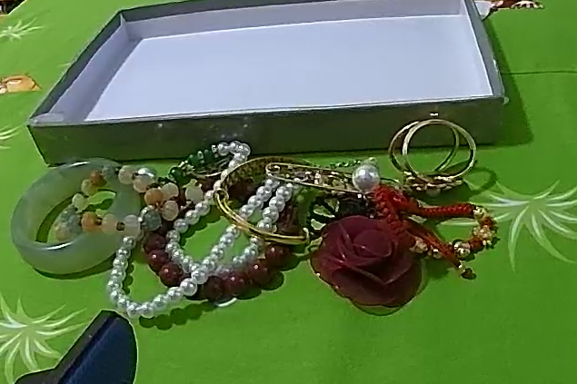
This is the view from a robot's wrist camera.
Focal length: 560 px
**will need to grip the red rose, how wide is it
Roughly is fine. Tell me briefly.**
I'd say 5 cm.

